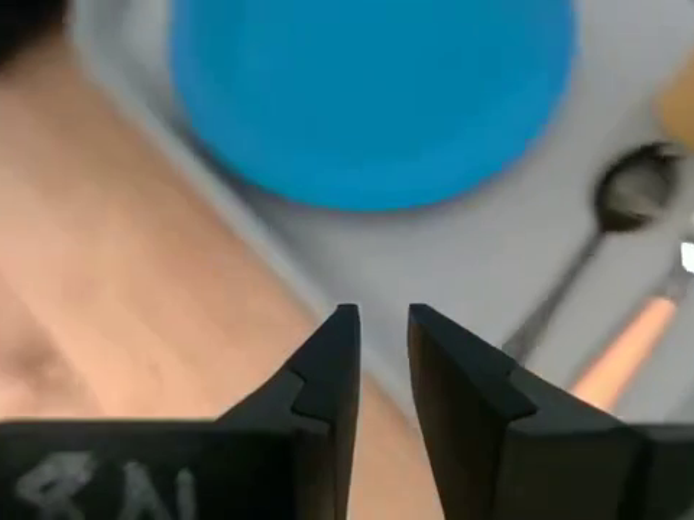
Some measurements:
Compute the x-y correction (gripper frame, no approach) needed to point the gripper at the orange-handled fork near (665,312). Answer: Right by 16.2cm, down by 5.6cm
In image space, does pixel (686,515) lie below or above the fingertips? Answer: Below
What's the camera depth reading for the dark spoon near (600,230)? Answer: 25.8cm
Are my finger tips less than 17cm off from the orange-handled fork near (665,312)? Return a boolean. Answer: False
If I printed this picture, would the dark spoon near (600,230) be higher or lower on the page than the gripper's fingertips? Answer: Higher
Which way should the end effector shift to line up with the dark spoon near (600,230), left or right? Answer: Right
